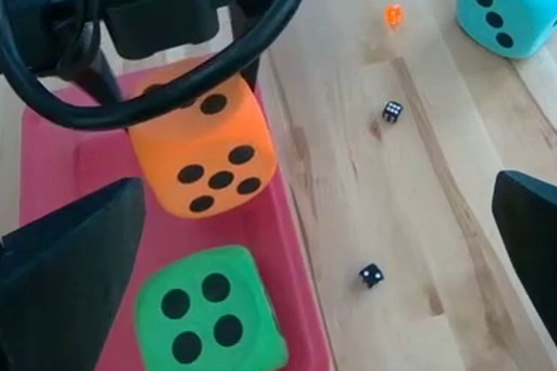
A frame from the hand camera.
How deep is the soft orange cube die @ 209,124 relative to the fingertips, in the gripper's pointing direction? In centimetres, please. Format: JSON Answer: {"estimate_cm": 11.9}
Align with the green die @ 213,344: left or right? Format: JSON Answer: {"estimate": "left"}
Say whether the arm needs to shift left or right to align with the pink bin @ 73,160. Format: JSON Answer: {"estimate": "left"}
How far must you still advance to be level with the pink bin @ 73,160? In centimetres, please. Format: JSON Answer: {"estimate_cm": 29.1}
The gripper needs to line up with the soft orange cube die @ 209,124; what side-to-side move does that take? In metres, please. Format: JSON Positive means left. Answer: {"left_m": 0.046}
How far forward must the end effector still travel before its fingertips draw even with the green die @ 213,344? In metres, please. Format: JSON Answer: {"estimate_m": 0.119}
